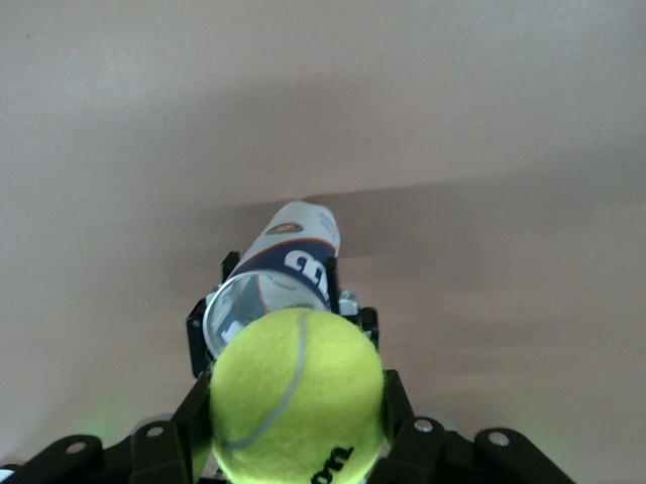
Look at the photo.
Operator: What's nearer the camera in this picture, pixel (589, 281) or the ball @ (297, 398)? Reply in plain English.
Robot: That would be the ball @ (297, 398).
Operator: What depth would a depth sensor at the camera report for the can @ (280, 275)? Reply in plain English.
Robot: The can @ (280, 275) sits about 22.8 centimetres away.
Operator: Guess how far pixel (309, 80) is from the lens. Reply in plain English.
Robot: Roughly 36.5 centimetres from the viewpoint.
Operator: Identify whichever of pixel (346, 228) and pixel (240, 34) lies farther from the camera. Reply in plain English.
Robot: Pixel (346, 228) lies farther out.
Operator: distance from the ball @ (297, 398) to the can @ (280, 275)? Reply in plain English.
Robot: Somewhere around 11.1 centimetres.
